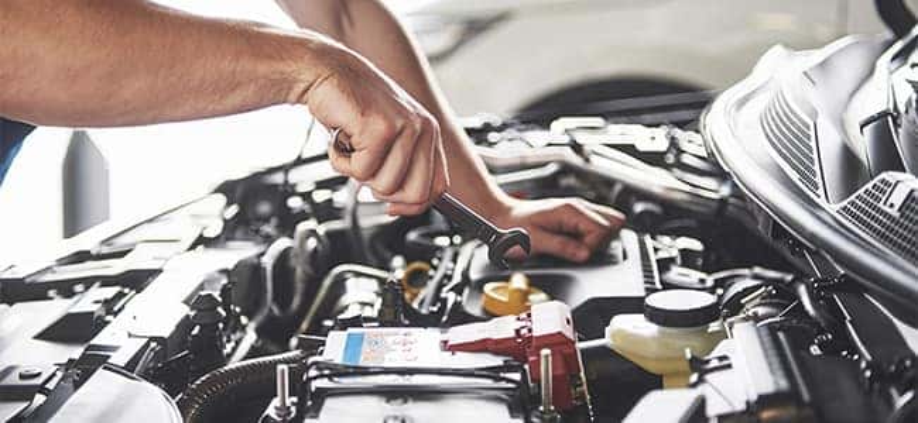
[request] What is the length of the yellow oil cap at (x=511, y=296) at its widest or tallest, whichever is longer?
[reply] 0.06 m
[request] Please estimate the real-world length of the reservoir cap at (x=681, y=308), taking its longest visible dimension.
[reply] 0.07 m
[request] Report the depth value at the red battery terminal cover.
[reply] 1.54 m
